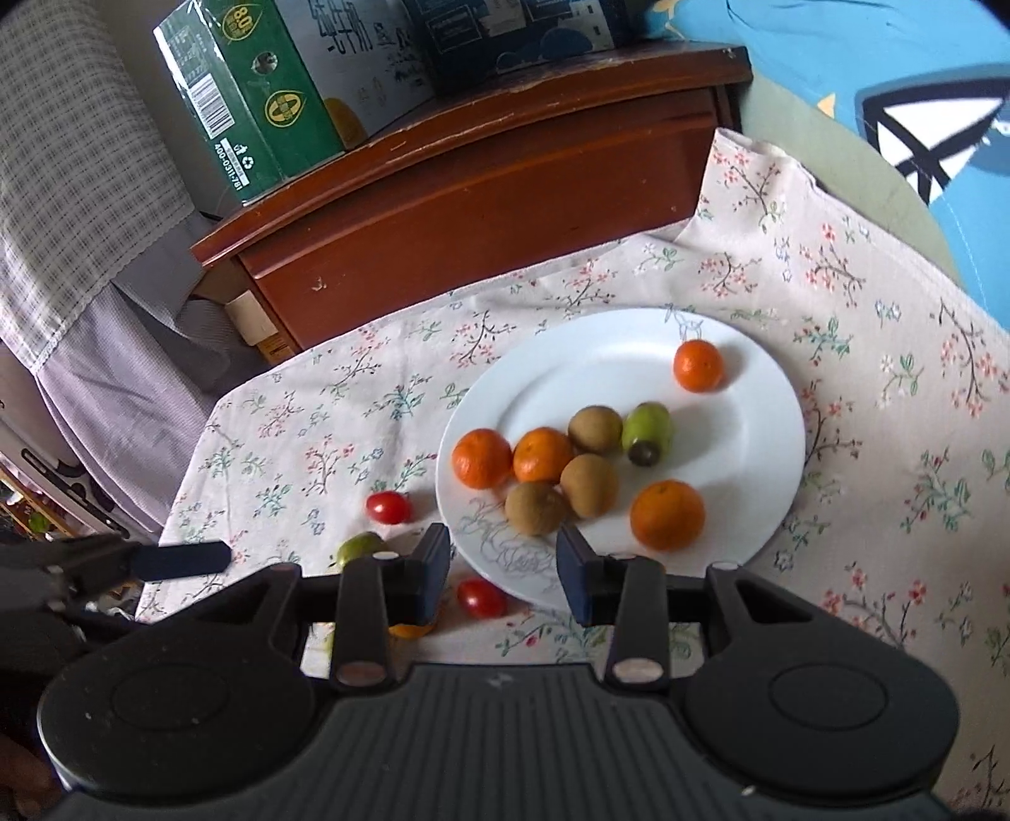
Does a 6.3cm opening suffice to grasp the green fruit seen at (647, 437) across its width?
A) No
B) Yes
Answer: B
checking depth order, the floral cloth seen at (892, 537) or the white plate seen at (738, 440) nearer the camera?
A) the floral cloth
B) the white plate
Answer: A
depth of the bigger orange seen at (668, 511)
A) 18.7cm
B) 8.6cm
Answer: A
